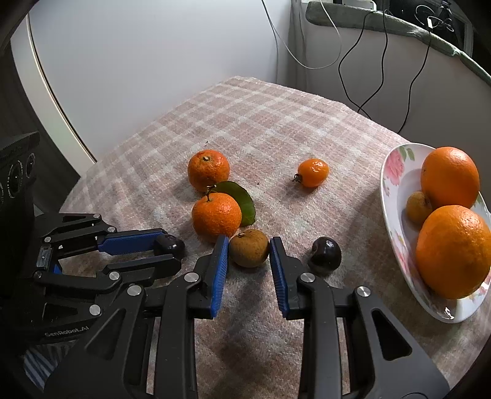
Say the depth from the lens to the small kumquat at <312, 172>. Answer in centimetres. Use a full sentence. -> The distance from the camera to the small kumquat at <312, 172> is 15.0 centimetres.
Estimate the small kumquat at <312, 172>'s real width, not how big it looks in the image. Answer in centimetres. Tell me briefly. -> The small kumquat at <312, 172> is approximately 2.6 centimetres in width.
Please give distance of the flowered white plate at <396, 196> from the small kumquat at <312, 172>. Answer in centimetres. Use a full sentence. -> A straight line from the flowered white plate at <396, 196> to the small kumquat at <312, 172> would be 7.8 centimetres long.
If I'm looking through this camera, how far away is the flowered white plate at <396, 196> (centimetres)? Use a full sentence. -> The flowered white plate at <396, 196> appears at a camera distance of 12.0 centimetres.
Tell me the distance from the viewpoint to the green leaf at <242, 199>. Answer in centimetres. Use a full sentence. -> Along the camera's viewing axis, the green leaf at <242, 199> is 15.1 centimetres out.
